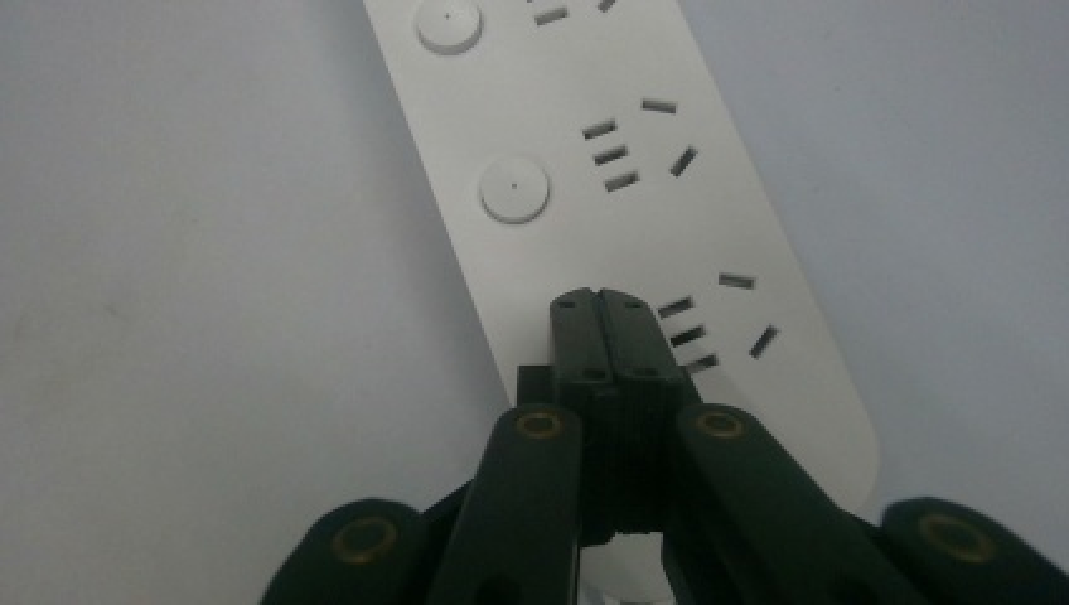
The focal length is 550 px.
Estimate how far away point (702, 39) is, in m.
0.157
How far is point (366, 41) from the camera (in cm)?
15.6
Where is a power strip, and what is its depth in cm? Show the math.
Location: (596, 182)
Edges: (479, 313), (760, 188)
Apparent size = sqrt((760 - 479)^2 + (313 - 188)^2) = 308 px
True size: about 6.5 cm
Distance = focal length * true size / apparent size = 550 * 6.5 / 308 = 11.6 cm
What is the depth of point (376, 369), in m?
0.141
